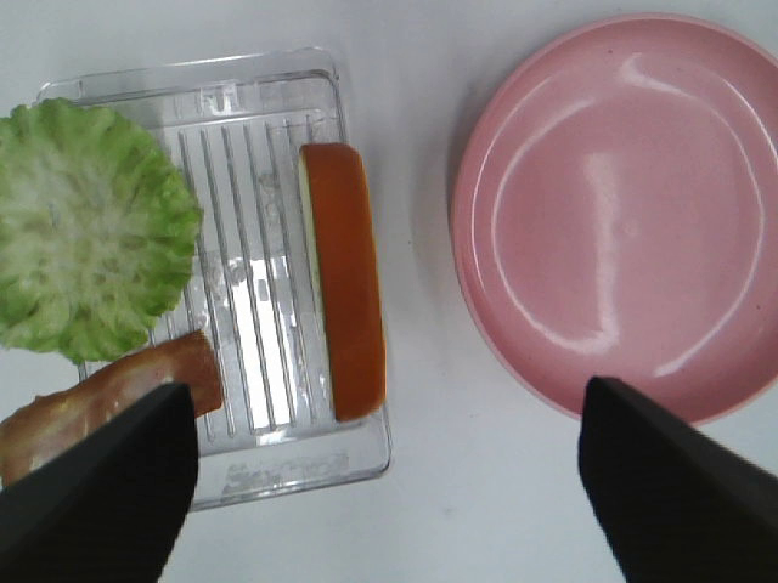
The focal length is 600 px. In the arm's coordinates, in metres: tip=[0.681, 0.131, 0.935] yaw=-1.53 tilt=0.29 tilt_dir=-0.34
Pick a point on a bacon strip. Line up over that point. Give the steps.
Bacon strip: at (55, 422)
Going straight down, the gripper lands at: (358, 344)
Error right in the image ≈ -0.116 m
Error up in the image ≈ -0.045 m
Image right, in the arm's axes = (cos(yaw), sin(yaw)) = (cos(-1.53), sin(-1.53)) = (0.041, -0.999)
Image up, in the arm's axes = (-sin(yaw), cos(yaw)) = (0.999, 0.041)
Move = error right × image right + error up × image up = -0.116 × (0.041, -0.999) + (-0.045) × (0.999, 0.041) = (-0.050, 0.114) m
Goal = tip + move = (0.681, 0.131) + (-0.050, 0.114) = (0.631, 0.245) m
Distance to move = √((-0.050)² + 0.114²) = 0.124 m
Lined up to begin with (within 0.02 m)? 0.124 ≥ 0.02, so no
